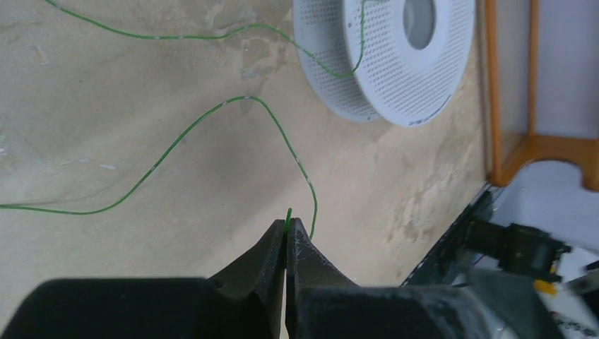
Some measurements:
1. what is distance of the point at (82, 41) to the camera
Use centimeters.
18.3cm
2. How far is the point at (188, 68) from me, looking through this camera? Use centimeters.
22.3cm
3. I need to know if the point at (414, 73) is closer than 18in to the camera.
yes
